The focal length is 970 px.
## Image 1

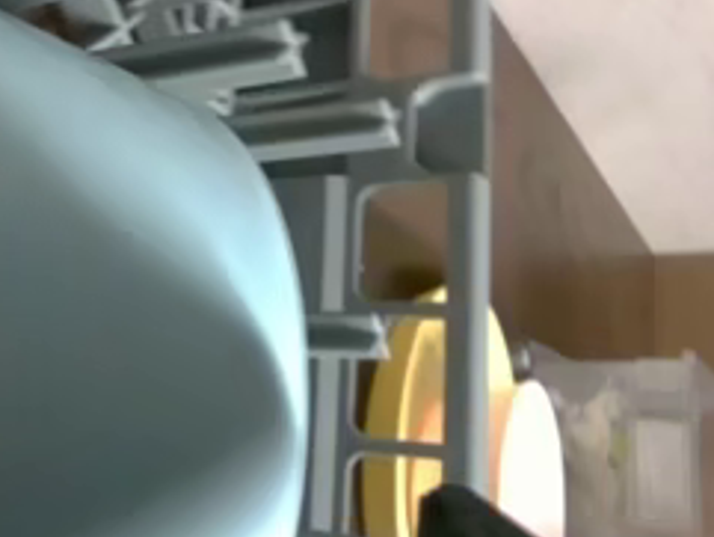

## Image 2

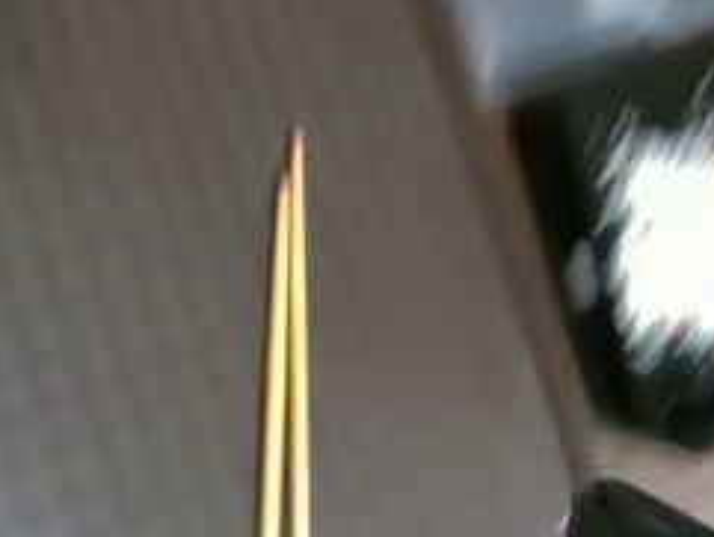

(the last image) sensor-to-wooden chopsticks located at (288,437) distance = 40.8 cm
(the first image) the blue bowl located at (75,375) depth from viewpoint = 9.4 cm
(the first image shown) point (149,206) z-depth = 10.7 cm
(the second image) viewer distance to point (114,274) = 36.8 cm
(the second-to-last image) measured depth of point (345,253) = 30.5 cm
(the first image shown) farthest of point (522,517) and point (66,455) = Point (522,517)
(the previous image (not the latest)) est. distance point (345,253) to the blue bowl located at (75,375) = 21.2 cm
